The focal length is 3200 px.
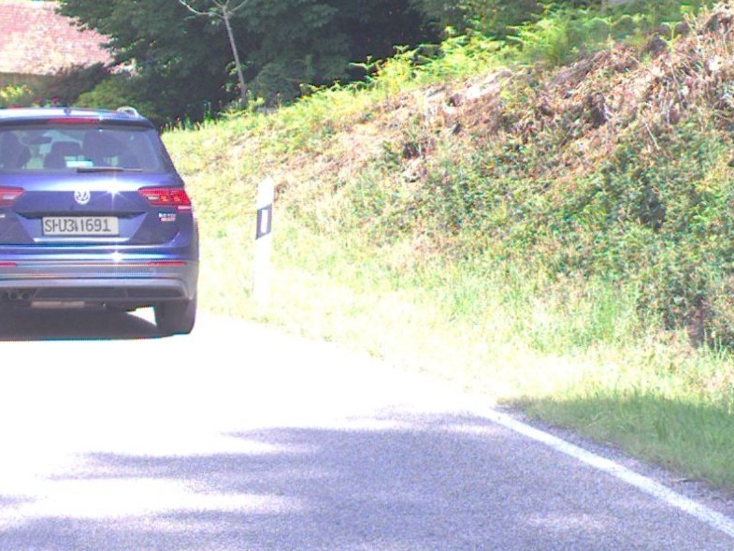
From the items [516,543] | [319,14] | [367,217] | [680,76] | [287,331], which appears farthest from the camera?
[319,14]

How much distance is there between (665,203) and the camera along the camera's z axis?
26.9 metres

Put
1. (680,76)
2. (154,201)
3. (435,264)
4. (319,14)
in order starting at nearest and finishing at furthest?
(154,201)
(680,76)
(435,264)
(319,14)

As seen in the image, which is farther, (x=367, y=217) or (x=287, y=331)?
(x=367, y=217)

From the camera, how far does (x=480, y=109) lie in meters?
34.2

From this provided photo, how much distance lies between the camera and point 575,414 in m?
16.5

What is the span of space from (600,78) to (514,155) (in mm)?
1212

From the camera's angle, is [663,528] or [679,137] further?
[679,137]

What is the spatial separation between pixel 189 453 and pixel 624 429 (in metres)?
2.20

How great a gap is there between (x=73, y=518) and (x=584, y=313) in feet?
41.9

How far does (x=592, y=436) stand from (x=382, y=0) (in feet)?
127

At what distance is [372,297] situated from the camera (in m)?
26.0

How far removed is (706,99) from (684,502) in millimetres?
14485

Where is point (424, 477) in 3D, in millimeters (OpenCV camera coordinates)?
(249, 876, 14040)

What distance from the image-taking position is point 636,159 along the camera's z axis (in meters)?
28.2

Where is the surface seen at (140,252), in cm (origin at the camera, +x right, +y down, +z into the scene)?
(-152, -16, 2165)

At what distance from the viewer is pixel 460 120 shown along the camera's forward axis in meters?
34.3

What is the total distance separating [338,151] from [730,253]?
42.2 feet

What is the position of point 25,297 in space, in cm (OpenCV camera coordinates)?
(-230, 14, 2167)

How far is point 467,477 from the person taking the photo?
550 inches

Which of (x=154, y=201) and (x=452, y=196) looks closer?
(x=154, y=201)

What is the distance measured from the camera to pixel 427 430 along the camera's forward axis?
16109mm

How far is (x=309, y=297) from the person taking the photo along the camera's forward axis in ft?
84.8
